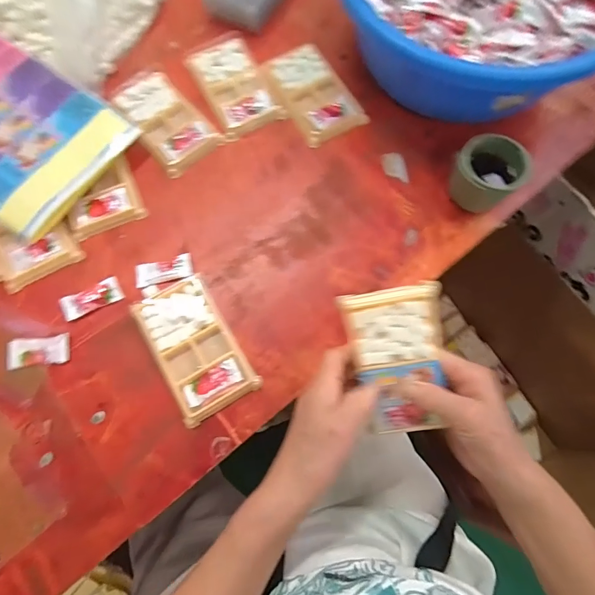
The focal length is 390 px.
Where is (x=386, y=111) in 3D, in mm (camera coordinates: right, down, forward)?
(112, -234, 497)

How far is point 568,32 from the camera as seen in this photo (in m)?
0.397

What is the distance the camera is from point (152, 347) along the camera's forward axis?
39.7 cm

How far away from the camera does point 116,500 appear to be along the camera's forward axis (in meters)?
0.360

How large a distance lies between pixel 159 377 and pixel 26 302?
0.170m

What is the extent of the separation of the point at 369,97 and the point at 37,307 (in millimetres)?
466

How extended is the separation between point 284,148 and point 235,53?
0.153 meters

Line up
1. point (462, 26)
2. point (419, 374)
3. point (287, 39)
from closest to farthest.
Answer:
point (419, 374) < point (462, 26) < point (287, 39)

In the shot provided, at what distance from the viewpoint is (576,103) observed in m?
0.489

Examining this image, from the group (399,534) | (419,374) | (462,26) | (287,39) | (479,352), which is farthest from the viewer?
(479,352)

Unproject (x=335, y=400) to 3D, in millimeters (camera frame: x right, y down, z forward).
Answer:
(30, 83, 317)

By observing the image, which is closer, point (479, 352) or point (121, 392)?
point (121, 392)

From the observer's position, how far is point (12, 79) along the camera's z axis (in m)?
0.466

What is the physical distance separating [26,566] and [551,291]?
0.839 metres

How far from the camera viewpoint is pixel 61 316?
412mm

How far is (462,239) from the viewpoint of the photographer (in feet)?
1.456

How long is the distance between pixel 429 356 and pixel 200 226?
28.3 centimetres

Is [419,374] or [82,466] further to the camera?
[82,466]

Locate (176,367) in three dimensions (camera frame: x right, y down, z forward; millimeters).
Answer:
(-120, 70, 393)

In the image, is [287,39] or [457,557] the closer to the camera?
[457,557]

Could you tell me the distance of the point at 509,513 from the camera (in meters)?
0.324

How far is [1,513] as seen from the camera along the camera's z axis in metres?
0.361

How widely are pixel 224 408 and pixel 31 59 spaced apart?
0.474 meters
